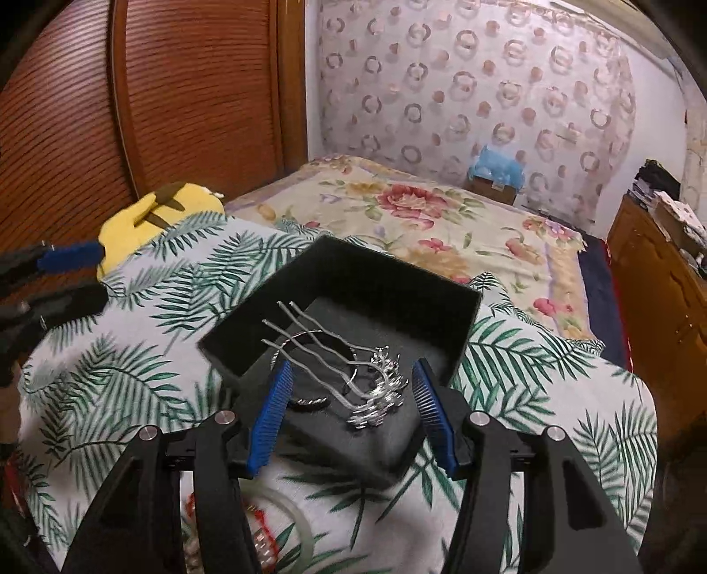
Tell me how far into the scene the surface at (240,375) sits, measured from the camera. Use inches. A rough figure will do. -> 7 in
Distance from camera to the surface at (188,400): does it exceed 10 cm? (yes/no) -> Yes
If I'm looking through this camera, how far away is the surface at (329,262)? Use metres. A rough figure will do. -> 0.21 m
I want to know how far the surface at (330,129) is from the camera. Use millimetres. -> 1891 mm
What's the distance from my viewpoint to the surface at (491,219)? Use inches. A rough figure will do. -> 37 in
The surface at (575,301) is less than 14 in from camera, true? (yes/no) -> No
